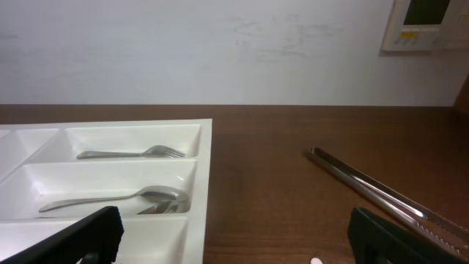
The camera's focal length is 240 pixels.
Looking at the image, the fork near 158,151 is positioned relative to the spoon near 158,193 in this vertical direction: up.
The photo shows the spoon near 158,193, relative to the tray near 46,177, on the right.
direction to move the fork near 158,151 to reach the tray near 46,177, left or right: left
